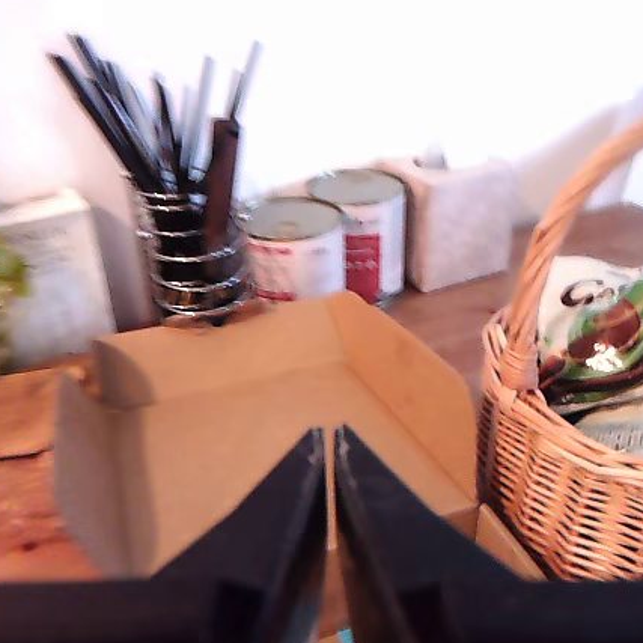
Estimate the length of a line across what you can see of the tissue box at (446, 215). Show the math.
Physical size ≈ 12.1 cm
Opposite edges: (406, 226), (514, 197)
Size in pixels = √((514 - 406)² + (226 - 197)²) = 112 px
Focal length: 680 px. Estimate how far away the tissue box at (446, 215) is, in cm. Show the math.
Depth = focal length · physical size / size in pixels = 680 · 12.1 / 112 = 73.5 cm
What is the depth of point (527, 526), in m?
0.38
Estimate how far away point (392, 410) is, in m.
0.48
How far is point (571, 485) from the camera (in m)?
0.35
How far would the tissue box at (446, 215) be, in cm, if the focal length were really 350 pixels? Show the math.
Depth = focal length · physical size / size in pixels = 350 · 12.1 / 112 = 37.8 cm
